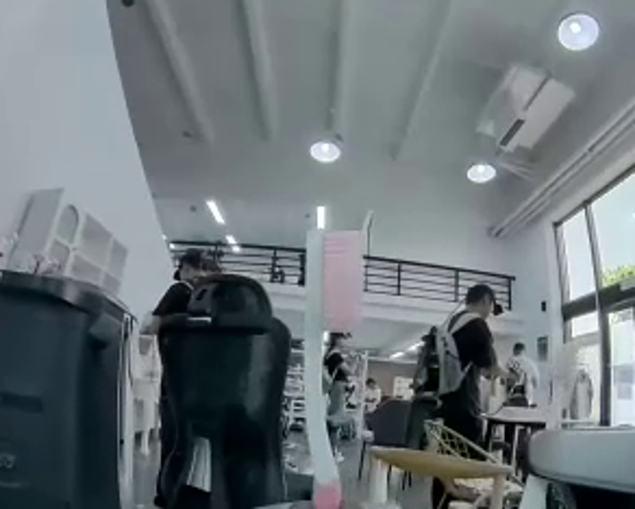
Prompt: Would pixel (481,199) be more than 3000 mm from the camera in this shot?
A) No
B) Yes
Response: B

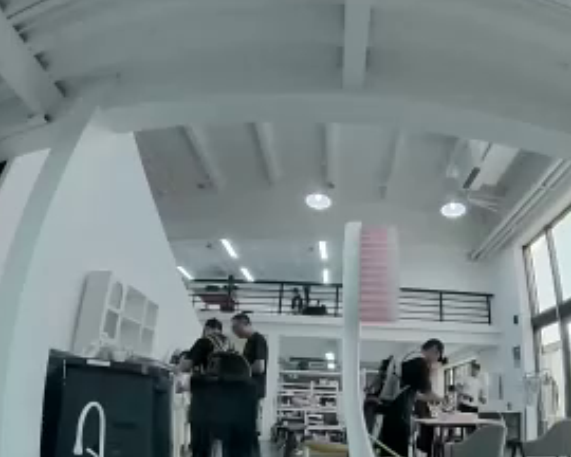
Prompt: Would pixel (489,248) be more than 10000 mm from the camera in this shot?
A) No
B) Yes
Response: A

